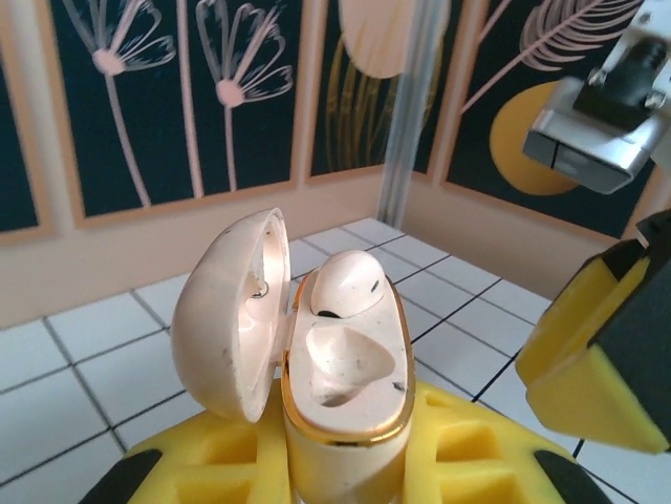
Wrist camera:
If you cut the picture in two and binned the half with the lid, which half, left or right, did you bin?
(A) left (B) right
-> (A) left
Which half of the photo should I crop off to keep the lid, left or right?
(A) left (B) right
-> (B) right
